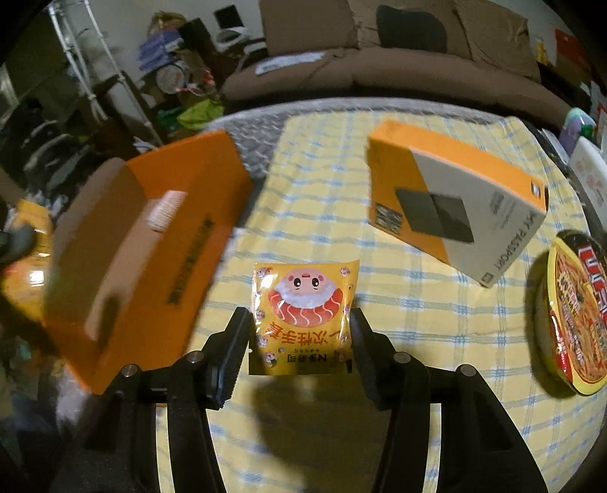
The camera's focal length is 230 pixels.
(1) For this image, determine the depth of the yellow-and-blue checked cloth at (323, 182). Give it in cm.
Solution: 28.6
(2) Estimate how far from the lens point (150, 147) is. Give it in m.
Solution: 0.975
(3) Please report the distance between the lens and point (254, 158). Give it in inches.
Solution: 14.2
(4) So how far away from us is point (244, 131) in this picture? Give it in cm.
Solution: 43.7
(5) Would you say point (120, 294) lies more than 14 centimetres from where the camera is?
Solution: yes
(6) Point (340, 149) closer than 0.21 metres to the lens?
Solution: no
